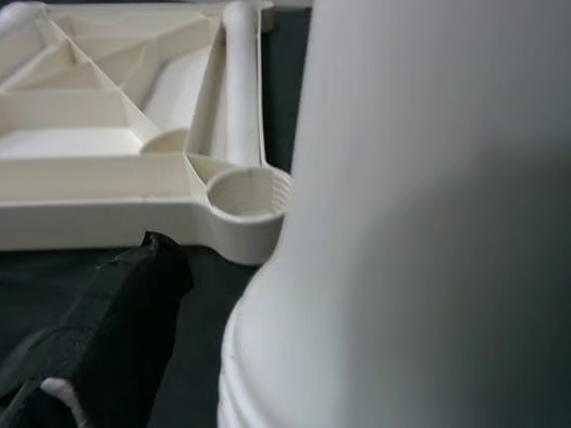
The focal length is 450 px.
Q: What is the distance between the camera and the surface at (144, 99)? [inches] A rough figure will do.
A: 17
Q: What depth does the camera see the surface at (542, 161) at? [inches] A rough figure will do.
A: 4
Q: How much distance separates the camera from the surface at (152, 274)? [inches] A rough figure will do.
A: 3
Q: Straight-line distance, the surface at (379, 267) to the surface at (542, 161)? [inches] A rough figure will do.
A: 2
Q: From where this photo was taken, how far away is the surface at (158, 367)? [inches] A rough figure will do.
A: 3
Q: What's the as-the-crow-flies distance from the surface at (158, 367) to the surface at (144, 99)? [inches] A rough figure will do.
A: 15
